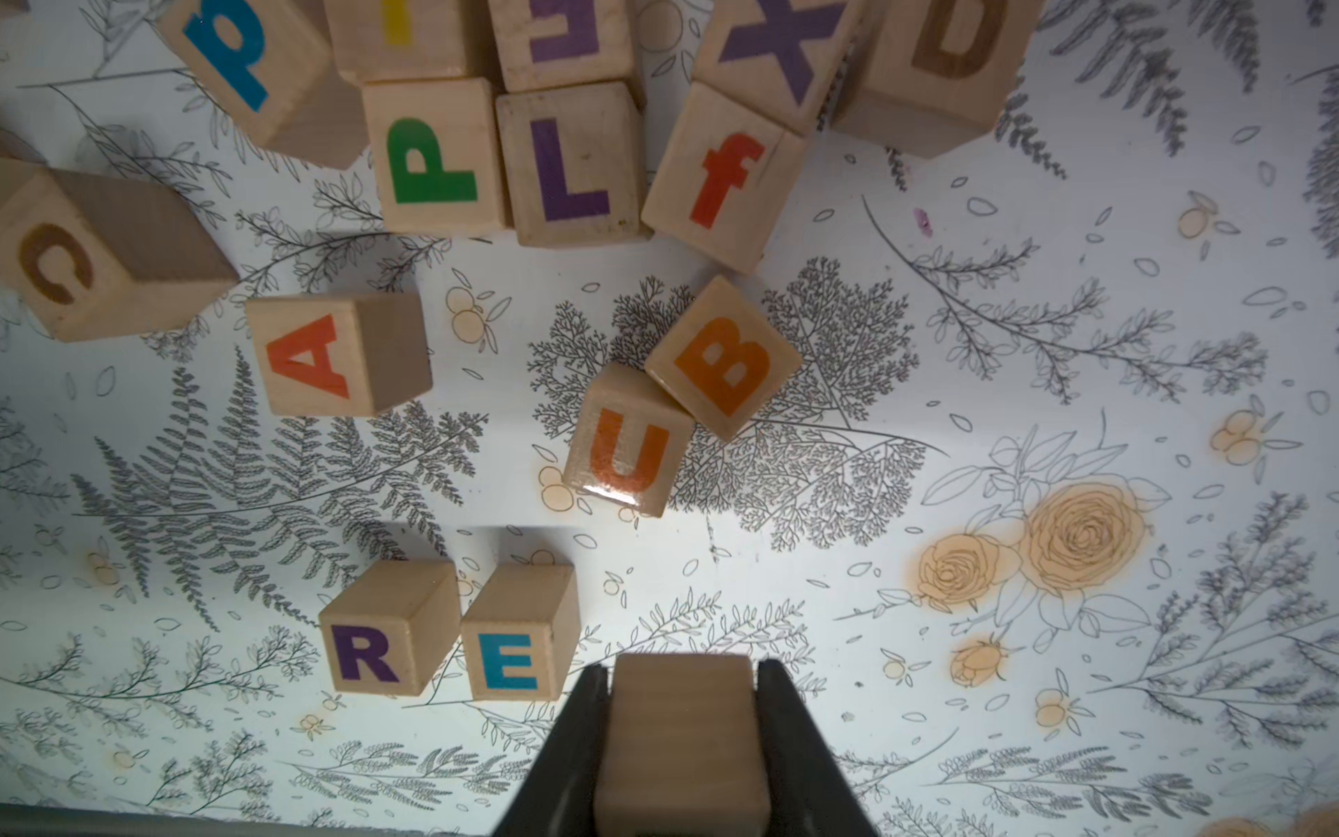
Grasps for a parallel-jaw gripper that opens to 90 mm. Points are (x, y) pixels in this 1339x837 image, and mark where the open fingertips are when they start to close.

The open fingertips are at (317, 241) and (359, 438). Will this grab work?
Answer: Yes

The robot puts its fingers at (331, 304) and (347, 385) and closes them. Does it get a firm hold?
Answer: No

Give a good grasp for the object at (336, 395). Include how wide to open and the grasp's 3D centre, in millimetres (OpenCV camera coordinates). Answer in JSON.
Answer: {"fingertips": [[365, 471], [382, 199]], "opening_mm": 80, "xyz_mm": [-93, -22, 143]}

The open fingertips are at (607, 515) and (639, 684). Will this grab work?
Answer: No

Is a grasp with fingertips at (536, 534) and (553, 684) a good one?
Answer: Yes

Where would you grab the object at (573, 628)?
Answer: [[546, 530], [573, 685]]

